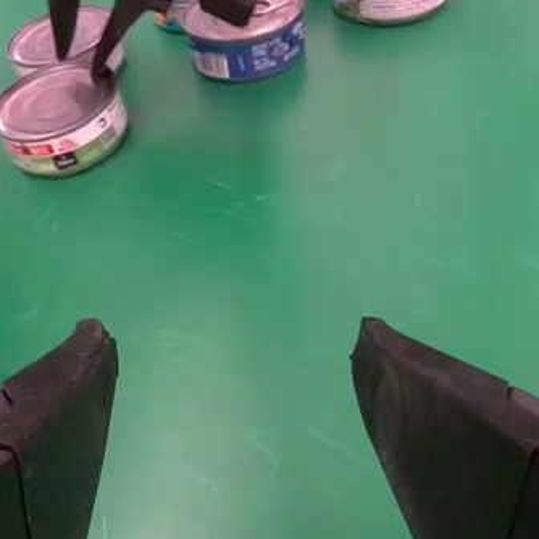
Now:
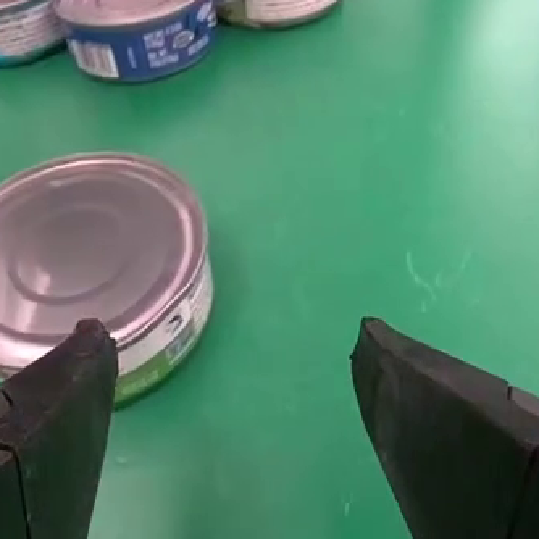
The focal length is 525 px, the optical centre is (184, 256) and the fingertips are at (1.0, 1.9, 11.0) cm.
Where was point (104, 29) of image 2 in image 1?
[220, 42]
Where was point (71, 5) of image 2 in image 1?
[196, 23]
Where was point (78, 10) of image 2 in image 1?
[201, 27]
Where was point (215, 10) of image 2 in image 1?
[317, 23]
